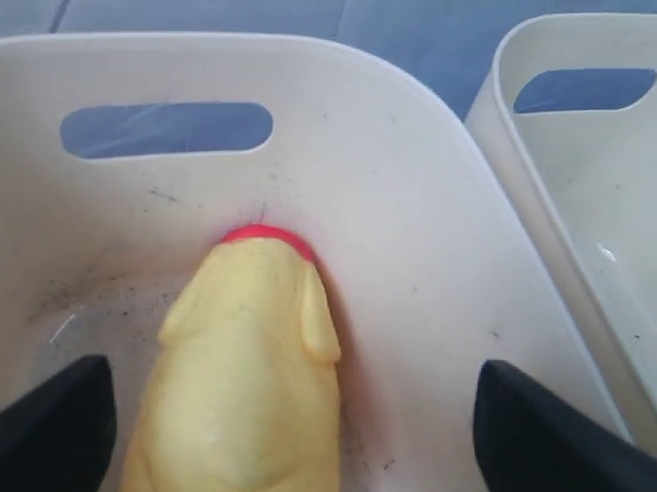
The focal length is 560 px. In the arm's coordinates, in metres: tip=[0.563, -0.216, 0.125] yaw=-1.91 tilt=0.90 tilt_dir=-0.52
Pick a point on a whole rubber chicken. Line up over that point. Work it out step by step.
Whole rubber chicken: at (231, 463)
Spot straight below the gripper: (247, 454)
Offset right in the image ≈ -0.004 m
Offset up in the image ≈ -0.003 m
Image right, in the arm's axes = (cos(yaw), sin(yaw)) = (cos(-1.91), sin(-1.91)) = (-0.333, -0.943)
Image up, in the arm's axes = (-sin(yaw), cos(yaw)) = (0.943, -0.333)
Move = offset right × image right + offset up × image up = -0.004 × (-0.333, -0.943) + (-0.003) × (0.943, -0.333) = (-0.001, 0.005) m
Goal = tip + move = (0.563, -0.216) + (-0.001, 0.005) = (0.562, -0.211) m
Distance to move = √((-0.001)² + 0.005²) = 0.005 m
Already lined up (within 0.02 m)? 0.005 < 0.02, so yes
